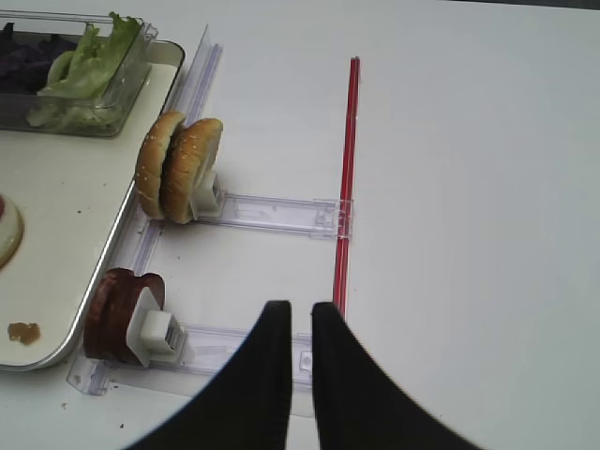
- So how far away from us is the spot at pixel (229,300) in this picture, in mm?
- roughly 349 millimetres
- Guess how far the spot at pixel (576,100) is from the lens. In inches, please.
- roughly 19.0 inches
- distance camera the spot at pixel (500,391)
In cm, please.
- roughly 31.5 centimetres
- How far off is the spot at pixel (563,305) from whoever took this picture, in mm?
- roughly 351 millimetres
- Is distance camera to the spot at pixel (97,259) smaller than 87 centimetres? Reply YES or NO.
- YES
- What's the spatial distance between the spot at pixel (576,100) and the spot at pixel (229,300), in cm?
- roughly 41.1 centimetres
